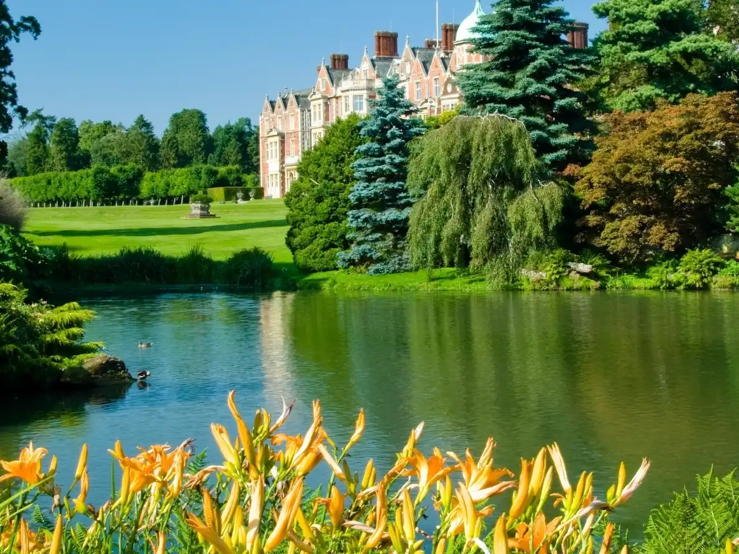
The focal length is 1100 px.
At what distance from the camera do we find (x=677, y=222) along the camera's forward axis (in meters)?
24.5

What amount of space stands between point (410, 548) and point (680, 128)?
23.7 metres

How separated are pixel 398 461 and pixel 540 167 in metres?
22.9

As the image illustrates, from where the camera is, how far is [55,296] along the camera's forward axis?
23.5 metres

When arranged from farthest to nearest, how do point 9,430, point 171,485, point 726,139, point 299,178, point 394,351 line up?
point 299,178 → point 726,139 → point 394,351 → point 9,430 → point 171,485

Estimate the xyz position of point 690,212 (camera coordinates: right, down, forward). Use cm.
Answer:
(739, -149, 2485)

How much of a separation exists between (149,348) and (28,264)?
443 centimetres

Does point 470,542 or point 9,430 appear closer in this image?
point 470,542

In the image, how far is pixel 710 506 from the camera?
3.10 m

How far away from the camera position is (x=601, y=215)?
25.3 metres

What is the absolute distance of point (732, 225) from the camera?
79.8 ft

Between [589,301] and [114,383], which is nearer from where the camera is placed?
[114,383]

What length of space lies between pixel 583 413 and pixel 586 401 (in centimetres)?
62

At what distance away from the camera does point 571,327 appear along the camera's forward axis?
16.5 metres

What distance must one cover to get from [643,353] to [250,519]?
12344 mm

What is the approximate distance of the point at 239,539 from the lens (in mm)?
1772

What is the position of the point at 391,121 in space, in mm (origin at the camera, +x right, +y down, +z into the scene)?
(578, -4026, 28194)

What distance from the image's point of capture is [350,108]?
68.0 meters

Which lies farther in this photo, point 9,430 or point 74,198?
point 74,198

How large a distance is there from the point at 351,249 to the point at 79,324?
51.5 feet

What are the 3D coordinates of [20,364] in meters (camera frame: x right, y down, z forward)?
(-3.37, 0.84, 10.86)

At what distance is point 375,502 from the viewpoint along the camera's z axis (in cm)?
266

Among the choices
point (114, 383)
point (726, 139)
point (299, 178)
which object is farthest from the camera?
point (299, 178)
